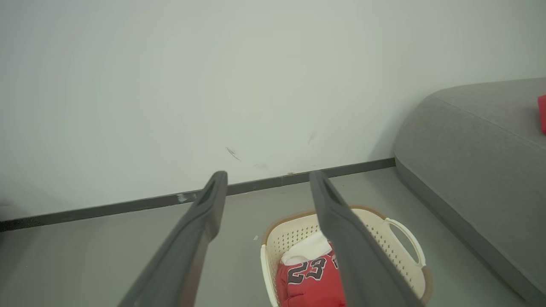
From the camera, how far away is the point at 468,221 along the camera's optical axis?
0.488 m

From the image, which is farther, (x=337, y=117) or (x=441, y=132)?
(x=337, y=117)

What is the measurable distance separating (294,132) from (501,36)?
690 mm

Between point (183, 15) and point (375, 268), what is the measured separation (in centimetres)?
53.1

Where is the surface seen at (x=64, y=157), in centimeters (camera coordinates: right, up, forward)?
(-58.4, -2.4, 55.8)

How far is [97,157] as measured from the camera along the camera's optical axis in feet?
1.900

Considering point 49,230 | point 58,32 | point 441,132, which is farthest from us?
point 49,230

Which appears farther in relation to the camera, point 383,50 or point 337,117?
point 337,117

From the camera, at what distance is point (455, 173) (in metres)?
0.500

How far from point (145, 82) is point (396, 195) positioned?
2.694 ft

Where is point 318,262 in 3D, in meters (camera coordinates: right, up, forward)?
(0.103, -0.255, 0.469)

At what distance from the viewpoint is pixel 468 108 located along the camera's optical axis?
1.595 ft

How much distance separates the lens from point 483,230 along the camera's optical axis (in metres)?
0.450

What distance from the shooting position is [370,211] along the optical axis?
0.480m

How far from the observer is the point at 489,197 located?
1.410ft

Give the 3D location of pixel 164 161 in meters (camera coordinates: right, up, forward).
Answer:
(-0.326, -0.037, 0.627)

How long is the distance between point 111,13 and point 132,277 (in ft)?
2.015

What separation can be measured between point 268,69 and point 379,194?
1.809ft

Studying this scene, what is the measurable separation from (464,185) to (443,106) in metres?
0.206

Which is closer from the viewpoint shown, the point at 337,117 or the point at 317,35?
the point at 317,35

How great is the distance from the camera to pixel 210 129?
0.594 metres

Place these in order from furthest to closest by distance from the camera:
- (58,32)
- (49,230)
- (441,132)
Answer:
(49,230) → (441,132) → (58,32)

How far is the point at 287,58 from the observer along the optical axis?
51.9 cm
